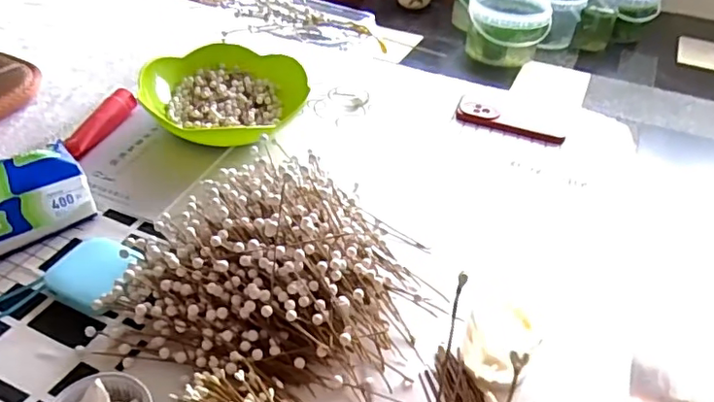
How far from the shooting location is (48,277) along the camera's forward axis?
566mm

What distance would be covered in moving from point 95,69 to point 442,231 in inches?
24.07

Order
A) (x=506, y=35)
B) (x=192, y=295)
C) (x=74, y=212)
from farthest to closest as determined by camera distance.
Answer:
1. (x=506, y=35)
2. (x=74, y=212)
3. (x=192, y=295)

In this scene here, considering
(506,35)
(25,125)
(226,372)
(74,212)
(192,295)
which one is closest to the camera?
(226,372)

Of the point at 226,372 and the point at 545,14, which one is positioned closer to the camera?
the point at 226,372

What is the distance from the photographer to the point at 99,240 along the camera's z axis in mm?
616

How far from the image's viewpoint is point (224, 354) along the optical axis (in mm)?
507

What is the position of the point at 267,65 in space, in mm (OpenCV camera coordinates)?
(-138, -208, 879)

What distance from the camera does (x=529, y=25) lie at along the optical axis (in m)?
1.991

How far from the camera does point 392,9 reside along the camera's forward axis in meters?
2.611

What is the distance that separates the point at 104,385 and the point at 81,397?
22mm

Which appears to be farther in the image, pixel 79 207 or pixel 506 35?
pixel 506 35

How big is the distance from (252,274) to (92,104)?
1.560 ft

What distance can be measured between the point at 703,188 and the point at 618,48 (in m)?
0.952

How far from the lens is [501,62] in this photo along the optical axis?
207.3 centimetres

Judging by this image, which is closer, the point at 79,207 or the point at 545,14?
the point at 79,207

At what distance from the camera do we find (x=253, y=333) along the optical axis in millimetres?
509

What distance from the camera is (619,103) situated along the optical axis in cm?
189.0

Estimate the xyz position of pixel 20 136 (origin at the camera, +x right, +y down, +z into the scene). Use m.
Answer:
(-0.455, -0.088, 0.749)

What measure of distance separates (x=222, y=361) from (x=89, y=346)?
0.130 m

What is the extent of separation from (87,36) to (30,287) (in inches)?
22.38

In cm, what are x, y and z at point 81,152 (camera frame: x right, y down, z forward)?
(-36.1, -6.3, 72.8)

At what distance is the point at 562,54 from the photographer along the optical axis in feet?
7.348
